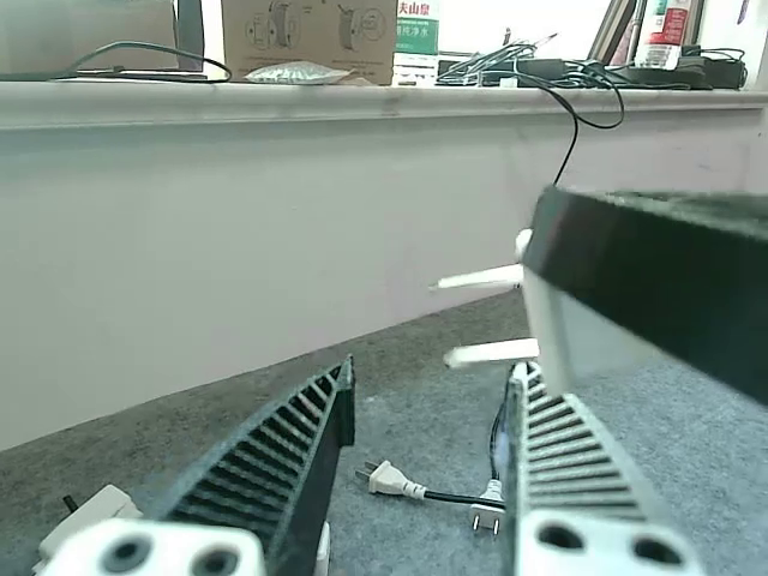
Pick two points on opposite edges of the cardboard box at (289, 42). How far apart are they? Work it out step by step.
True size ≈ 16.1 cm
Edges: (225, 42), (394, 42)
Apparent size = 394 − 225 = 169 px
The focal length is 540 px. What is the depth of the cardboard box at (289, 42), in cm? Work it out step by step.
Depth = focal length × true size ÷ apparent size = 540 × 16.1 ÷ 169 = 51.4 cm
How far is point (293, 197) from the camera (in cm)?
53.6
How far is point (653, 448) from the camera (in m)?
0.43
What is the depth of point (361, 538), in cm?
36.3
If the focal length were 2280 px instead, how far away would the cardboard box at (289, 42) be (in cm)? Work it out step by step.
Depth = focal length × true size ÷ apparent size = 2280 × 16.1 ÷ 169 = 217.2 cm
